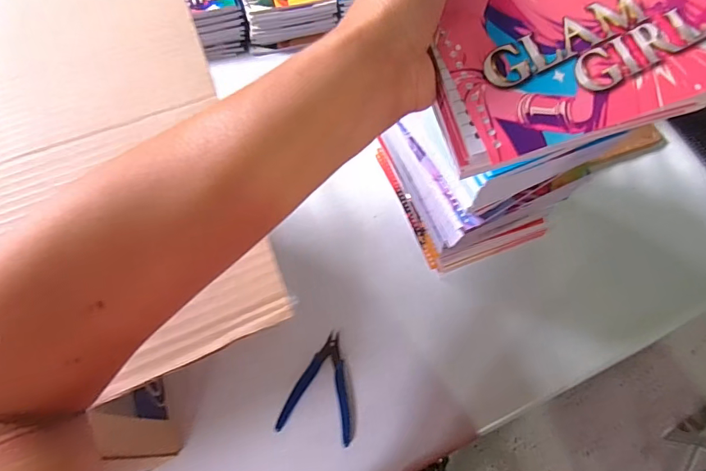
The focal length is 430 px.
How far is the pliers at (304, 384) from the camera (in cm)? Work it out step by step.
Edges: (338, 333), (276, 431)
Real size across the view ≈ 13.9 cm
Size in the image = √((338 - 276)² + (431 - 333)²) = 116 px
Distance = focal length · real size / size in the image = 430 · 13.9 / 116 = 51.5 cm
